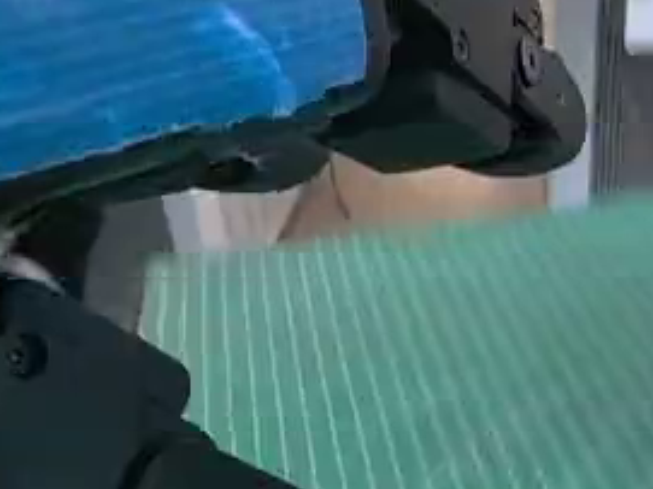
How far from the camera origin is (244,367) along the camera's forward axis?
0.393m

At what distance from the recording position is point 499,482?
0.317 meters

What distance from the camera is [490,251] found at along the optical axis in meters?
0.466

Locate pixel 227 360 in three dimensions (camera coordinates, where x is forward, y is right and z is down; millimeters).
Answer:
(399, -41, 49)

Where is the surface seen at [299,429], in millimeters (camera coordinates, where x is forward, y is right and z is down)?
(353, -10, 70)

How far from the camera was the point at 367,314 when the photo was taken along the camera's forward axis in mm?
423

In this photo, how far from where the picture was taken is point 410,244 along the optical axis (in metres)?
0.481

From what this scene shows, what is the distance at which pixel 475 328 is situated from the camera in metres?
0.405

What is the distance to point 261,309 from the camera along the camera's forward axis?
0.435 m

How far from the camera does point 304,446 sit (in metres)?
0.343

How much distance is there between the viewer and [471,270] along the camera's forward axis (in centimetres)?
45.0
